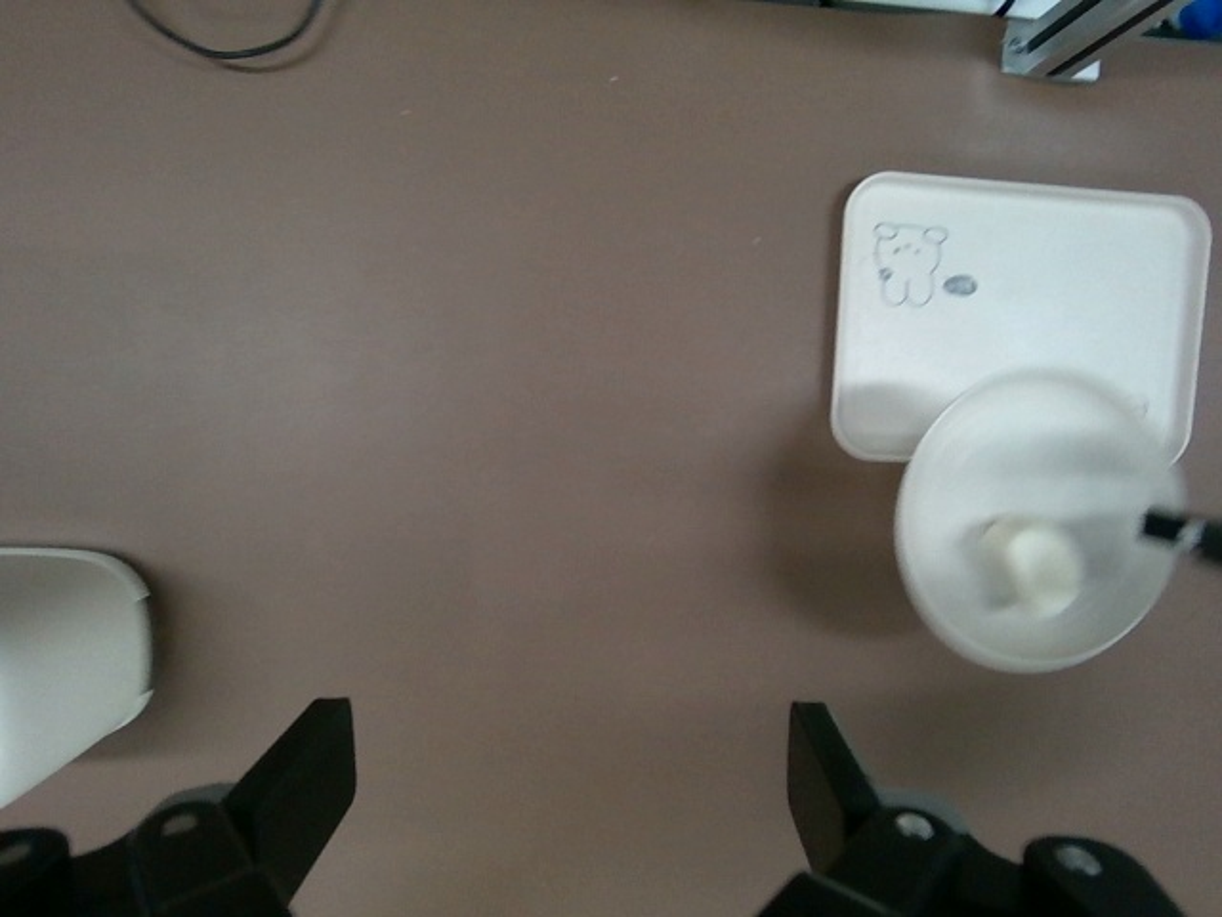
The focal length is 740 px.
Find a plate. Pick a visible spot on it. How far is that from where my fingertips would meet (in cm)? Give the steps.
Where the fingertips would meet: pixel (570, 746), depth ≈ 16.4 cm
Plate: pixel (1068, 459), depth ≈ 48.9 cm
Forward = object depth − fingertip depth = 48.9 − 16.4 = 32.5 cm
Right of the fingertips ≈ 31.1 cm
Down from the fingertips ≈ -6.7 cm
Distance = √(forward² + right² + down²) = √(32.5² + 31.1² + (-6.7)²) = 45.5 cm
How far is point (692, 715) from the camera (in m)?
0.591
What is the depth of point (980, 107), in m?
0.577
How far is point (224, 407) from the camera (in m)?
0.540
